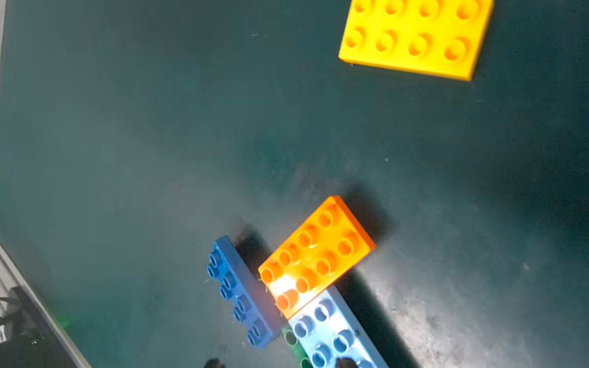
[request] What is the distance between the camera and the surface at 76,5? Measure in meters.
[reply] Roughly 0.349 m.
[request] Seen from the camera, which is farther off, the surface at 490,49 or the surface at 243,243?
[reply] The surface at 243,243 is more distant.
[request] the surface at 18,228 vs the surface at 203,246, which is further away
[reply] The surface at 18,228 is further away.
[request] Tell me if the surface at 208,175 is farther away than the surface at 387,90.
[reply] yes
